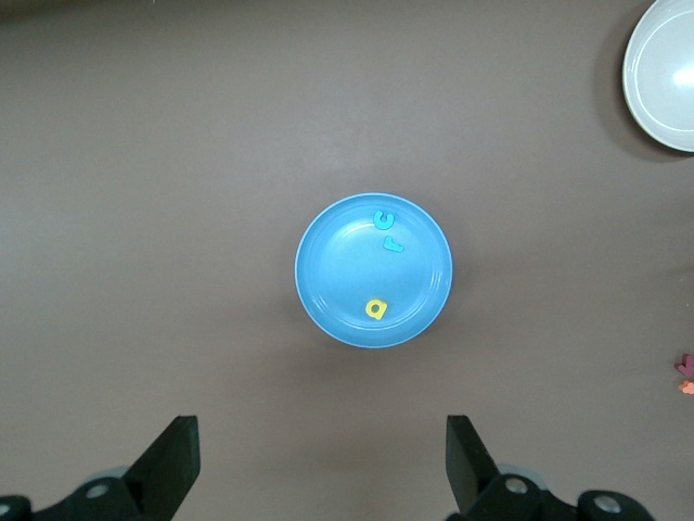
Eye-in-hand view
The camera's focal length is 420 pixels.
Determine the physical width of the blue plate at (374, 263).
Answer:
7.8 inches
